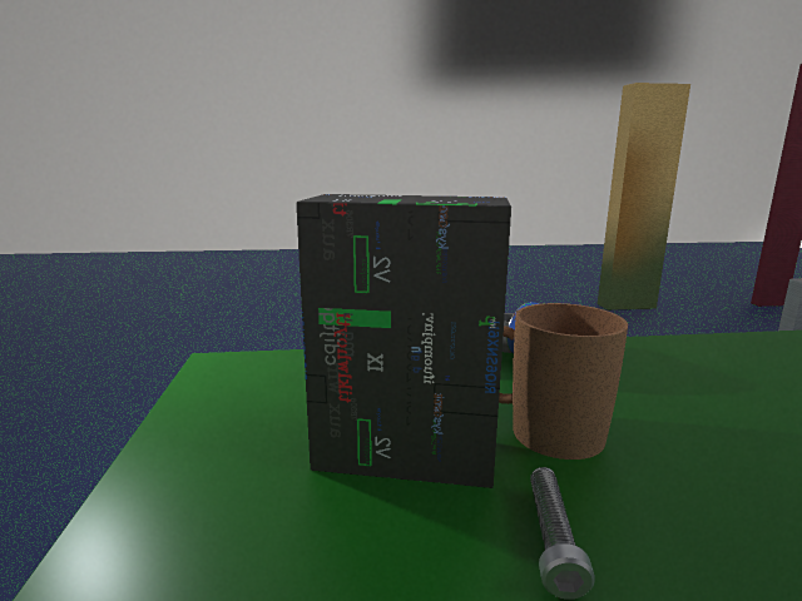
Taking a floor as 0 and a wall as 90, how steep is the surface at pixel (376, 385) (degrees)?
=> 90
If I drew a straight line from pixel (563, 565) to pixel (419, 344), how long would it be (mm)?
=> 171
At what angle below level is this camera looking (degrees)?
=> 16
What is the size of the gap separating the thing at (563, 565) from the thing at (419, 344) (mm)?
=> 28
